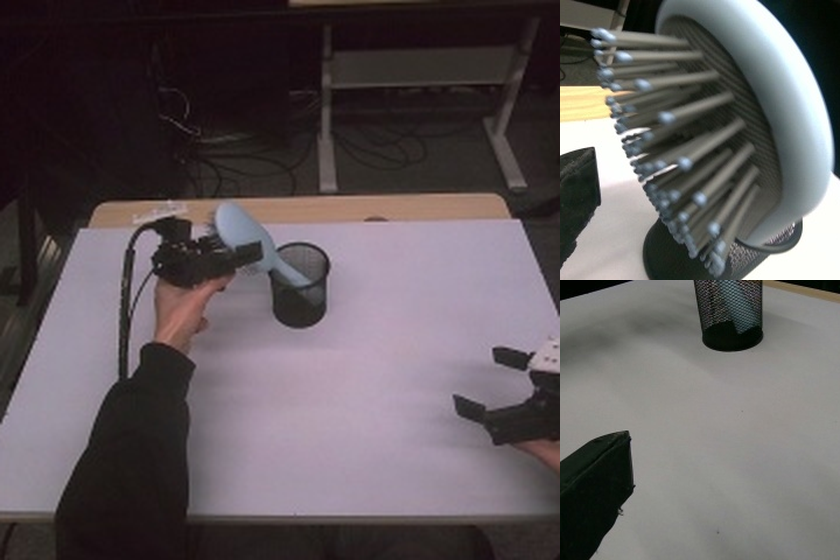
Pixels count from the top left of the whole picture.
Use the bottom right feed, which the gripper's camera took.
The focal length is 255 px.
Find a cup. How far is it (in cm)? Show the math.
Pixel: (728, 312)
Opposite edges: (699, 315), (762, 315)
Apparent size = 762 - 699 = 63 px
Actual size ≈ 7.8 cm
Distance = focal length * actual size / apparent size = 255 * 7.8 / 63 = 31.6 cm
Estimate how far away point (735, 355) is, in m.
0.312
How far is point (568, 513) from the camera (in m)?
0.058
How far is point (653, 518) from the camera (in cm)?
16.9
